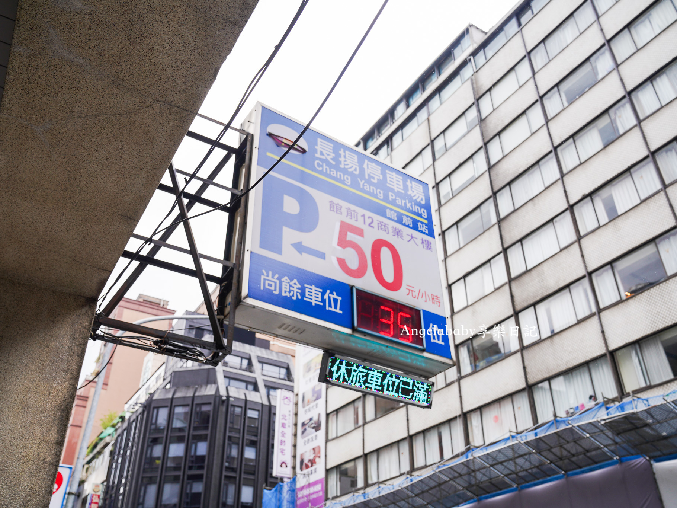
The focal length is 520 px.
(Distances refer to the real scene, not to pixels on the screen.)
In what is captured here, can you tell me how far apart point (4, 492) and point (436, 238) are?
951 cm

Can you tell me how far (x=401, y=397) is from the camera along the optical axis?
380 inches

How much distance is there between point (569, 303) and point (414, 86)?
22653mm

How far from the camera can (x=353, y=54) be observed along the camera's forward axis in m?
4.31

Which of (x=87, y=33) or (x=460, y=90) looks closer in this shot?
(x=87, y=33)

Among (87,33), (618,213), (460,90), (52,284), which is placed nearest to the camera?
(87,33)

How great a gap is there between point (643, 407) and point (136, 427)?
60310 mm

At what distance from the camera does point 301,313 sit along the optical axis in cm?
862

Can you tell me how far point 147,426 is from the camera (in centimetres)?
5919

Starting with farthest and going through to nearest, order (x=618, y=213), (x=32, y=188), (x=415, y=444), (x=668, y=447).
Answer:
(x=415, y=444) → (x=618, y=213) → (x=668, y=447) → (x=32, y=188)

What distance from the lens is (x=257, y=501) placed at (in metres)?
57.7

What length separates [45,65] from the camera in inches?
128

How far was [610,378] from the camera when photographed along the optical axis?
733 inches

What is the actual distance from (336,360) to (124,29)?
6946 mm

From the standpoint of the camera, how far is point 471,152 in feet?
97.5

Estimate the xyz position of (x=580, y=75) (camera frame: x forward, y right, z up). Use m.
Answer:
(24.57, 11.38, 8.39)

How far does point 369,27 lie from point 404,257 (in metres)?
7.13

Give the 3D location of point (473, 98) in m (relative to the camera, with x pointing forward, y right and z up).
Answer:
(31.11, 8.03, 9.28)

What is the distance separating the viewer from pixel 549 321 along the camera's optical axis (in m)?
21.9

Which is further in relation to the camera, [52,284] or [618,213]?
[618,213]

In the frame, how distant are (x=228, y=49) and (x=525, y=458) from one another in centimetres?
1765

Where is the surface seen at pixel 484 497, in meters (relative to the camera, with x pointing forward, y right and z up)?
(20.74, 5.78, -9.67)

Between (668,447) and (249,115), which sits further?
(668,447)
